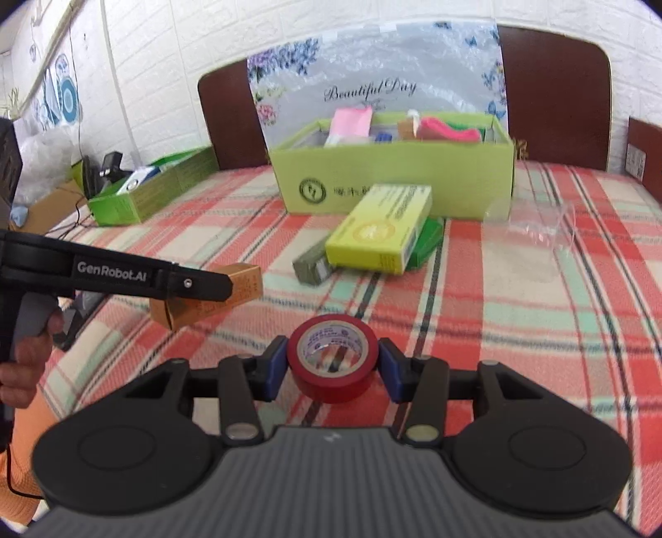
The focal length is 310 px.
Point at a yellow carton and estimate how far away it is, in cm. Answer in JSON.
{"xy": [377, 236], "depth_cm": 25.0}
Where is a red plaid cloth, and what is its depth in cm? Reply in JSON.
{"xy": [582, 329], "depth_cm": 17.1}
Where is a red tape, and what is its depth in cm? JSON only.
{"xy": [341, 329], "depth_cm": 14.5}
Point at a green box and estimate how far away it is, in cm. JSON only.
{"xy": [467, 176], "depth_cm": 28.9}
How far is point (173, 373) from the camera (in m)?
0.079
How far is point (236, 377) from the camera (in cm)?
8.2
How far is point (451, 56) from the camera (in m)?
0.396
